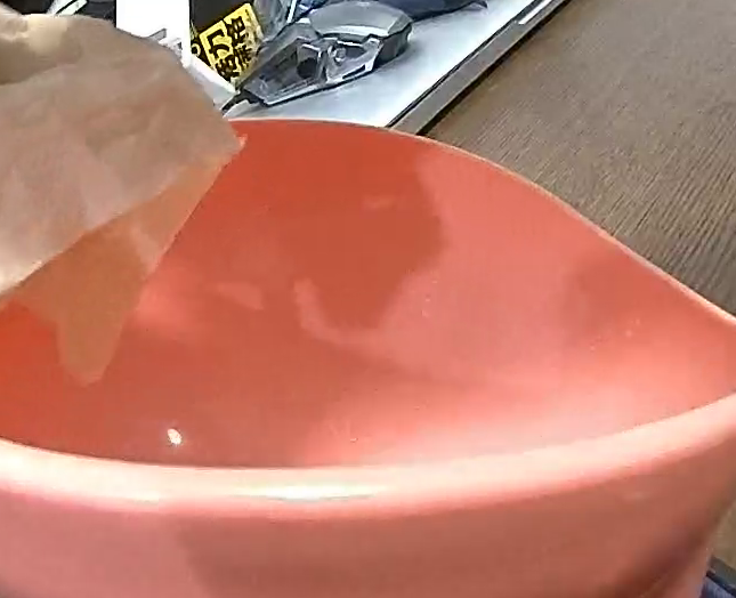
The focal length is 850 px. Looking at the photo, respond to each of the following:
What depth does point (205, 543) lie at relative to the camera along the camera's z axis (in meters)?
0.060

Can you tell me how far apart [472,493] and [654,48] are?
0.379 m

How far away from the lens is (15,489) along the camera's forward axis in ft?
0.200

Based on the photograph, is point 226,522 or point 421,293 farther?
point 421,293

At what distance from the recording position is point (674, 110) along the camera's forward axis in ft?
1.070

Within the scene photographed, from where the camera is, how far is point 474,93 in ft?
1.441

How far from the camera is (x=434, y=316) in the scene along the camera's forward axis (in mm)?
170

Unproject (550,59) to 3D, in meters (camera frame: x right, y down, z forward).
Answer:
(0.096, -0.128, 0.435)

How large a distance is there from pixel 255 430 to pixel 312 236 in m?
0.042

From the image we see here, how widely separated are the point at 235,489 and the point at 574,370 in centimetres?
10.2

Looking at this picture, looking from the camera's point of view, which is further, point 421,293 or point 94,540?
point 421,293

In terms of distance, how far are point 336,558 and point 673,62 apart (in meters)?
0.360

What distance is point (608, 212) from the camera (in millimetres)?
283

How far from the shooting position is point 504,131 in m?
0.379

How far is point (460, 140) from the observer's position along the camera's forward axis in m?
0.390

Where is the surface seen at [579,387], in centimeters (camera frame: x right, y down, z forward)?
(3.7, 1.5, 14.6)

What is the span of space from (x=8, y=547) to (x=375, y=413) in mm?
106

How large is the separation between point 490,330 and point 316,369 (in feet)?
0.118

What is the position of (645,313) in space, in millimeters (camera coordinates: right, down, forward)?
(46, 2, 138)

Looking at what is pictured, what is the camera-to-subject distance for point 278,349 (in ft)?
0.566
